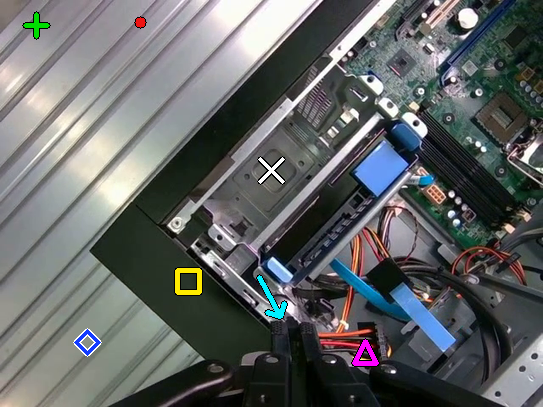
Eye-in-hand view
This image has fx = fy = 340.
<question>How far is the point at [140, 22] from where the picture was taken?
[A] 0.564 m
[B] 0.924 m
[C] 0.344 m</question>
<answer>C</answer>
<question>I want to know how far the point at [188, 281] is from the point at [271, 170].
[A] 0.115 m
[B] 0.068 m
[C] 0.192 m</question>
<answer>C</answer>
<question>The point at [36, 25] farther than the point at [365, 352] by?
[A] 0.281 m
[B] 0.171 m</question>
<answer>B</answer>
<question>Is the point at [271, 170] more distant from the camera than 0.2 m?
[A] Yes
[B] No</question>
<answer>A</answer>
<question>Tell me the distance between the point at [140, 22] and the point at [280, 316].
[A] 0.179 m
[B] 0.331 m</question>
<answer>B</answer>
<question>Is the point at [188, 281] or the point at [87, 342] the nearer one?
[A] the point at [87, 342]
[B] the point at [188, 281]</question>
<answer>B</answer>
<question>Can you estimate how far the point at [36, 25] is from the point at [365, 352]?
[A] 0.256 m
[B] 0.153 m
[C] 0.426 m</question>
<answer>C</answer>
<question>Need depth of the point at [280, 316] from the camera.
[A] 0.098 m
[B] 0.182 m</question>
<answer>B</answer>
